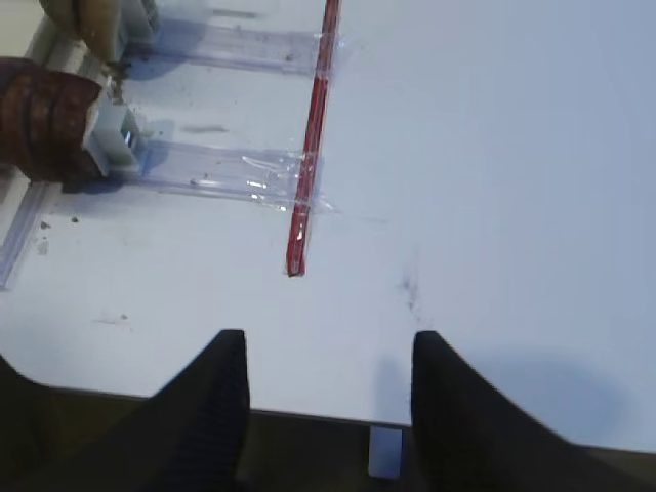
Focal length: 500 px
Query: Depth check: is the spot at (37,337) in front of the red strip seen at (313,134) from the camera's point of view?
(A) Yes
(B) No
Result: (A)
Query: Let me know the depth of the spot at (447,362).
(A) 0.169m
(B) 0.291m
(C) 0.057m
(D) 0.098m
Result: (D)
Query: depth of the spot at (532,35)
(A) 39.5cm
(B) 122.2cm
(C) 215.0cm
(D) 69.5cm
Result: (A)
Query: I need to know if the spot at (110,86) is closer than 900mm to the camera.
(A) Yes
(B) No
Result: (A)
